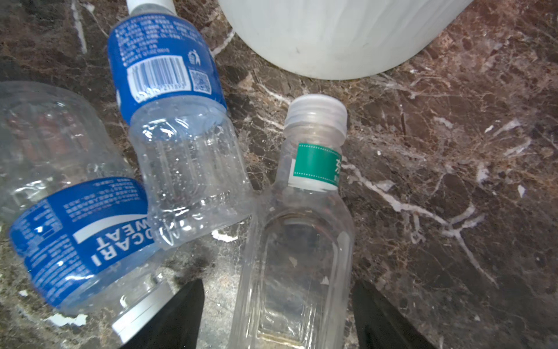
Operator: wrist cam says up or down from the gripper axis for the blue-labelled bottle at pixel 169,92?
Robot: up
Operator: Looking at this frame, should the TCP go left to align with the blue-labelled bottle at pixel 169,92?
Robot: Yes.
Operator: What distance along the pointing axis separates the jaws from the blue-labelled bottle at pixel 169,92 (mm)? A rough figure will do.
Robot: 50
